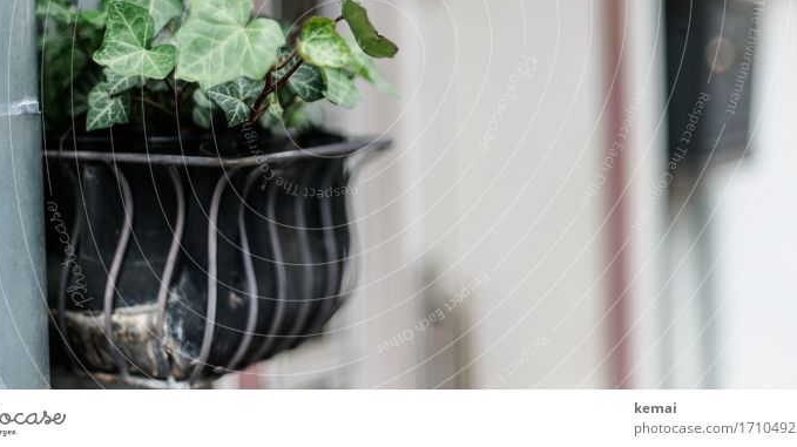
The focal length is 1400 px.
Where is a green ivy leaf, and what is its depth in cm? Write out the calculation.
Location: (225, 40)
Endpoints: (180, 48), (281, 29)
Span in pixels = √((281 - 180)² + (48 - 29)²) = 103 px
Actual span ≈ 6.6 cm
Depth = focal length × actual span / span in pixels = 1400 × 6.6 / 103 = 89.7 cm
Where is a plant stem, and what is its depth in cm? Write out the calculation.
Location: (272, 88)
Endpoints: (248, 123), (296, 49)
Span in pixels = √((296 - 248)² + (123 - 49)²) = 88 px
Actual span ≈ 5.8 cm
Depth = focal length × actual span / span in pixels = 1400 × 5.8 / 88 = 92.3 cm
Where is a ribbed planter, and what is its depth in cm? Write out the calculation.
Location: (194, 251)
Endpoints: (51, 284), (346, 216)
Span in pixels = √((346 - 51)² + (284 - 216)²) = 303 px
Actual span ≈ 20.6 cm
Depth = focal length × actual span / span in pixels = 1400 × 20.6 / 303 = 95.2 cm
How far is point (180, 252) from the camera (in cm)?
93.9
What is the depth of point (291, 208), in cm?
97.0
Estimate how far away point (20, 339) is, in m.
0.892
